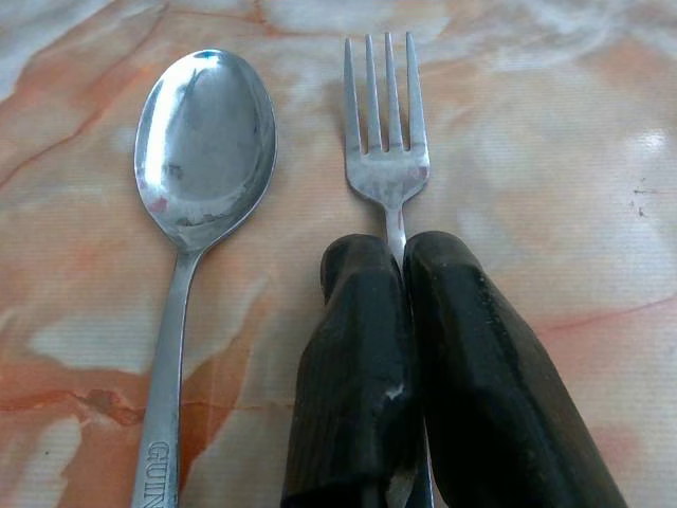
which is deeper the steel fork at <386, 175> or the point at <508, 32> point at <508, 32>
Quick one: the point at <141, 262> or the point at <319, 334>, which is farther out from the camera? point at <141, 262>
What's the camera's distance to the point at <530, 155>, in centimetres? 11.9
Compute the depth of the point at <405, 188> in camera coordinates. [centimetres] 11.5
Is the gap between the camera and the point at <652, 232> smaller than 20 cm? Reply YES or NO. YES
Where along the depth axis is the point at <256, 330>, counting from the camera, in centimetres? 10.2
